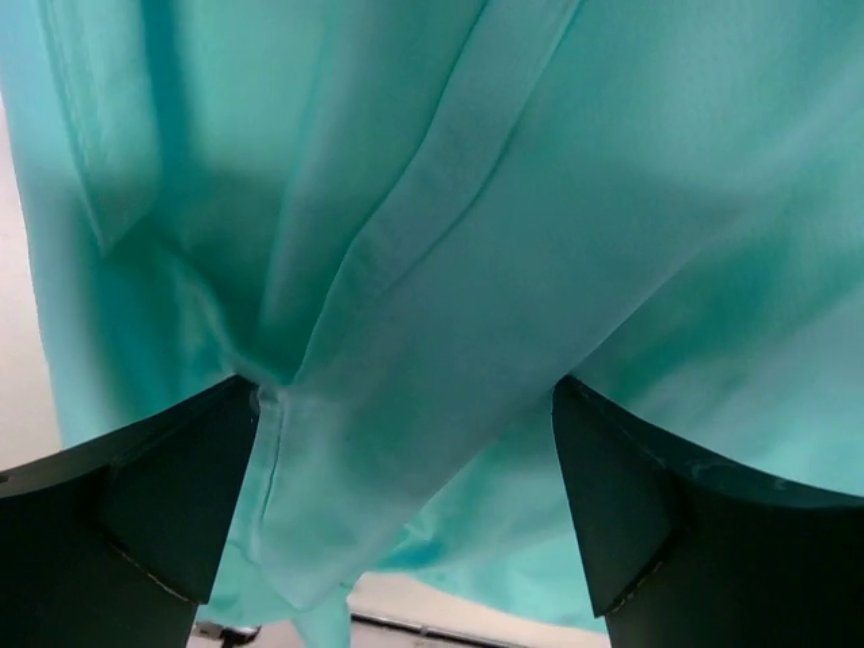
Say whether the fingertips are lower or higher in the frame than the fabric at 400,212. lower
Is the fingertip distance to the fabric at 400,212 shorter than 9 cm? yes
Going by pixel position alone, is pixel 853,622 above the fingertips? no
